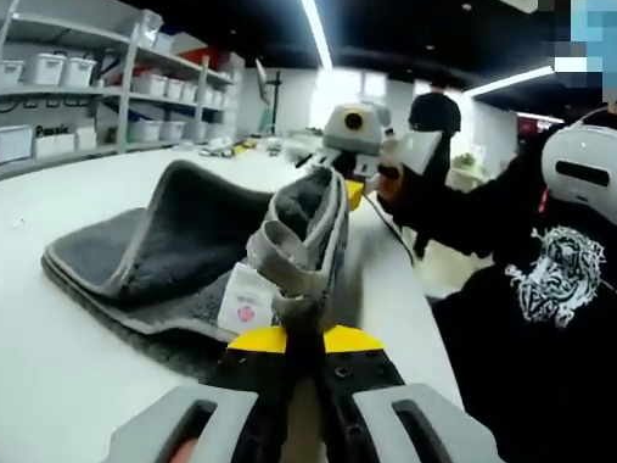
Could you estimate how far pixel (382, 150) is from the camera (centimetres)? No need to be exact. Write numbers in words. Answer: Thirty-three centimetres
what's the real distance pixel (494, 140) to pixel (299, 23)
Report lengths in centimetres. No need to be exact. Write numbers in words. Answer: Five hundred eighteen centimetres
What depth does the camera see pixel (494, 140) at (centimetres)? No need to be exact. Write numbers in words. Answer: Four hundred eighty-seven centimetres
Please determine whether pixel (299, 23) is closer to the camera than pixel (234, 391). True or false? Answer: False
